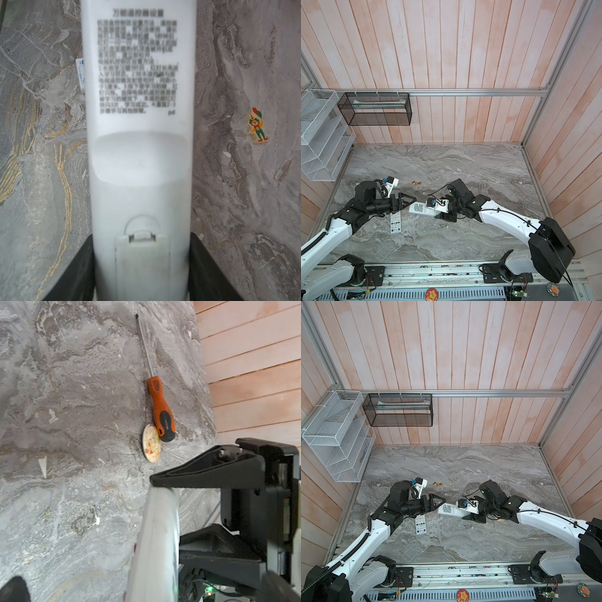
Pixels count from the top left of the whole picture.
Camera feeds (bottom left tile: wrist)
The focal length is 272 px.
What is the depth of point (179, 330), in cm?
59.5
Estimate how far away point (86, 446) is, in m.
0.314
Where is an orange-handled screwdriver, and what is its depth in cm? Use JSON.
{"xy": [159, 406], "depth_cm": 43.8}
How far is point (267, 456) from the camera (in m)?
0.202
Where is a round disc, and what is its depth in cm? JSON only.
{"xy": [151, 448], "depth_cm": 42.1}
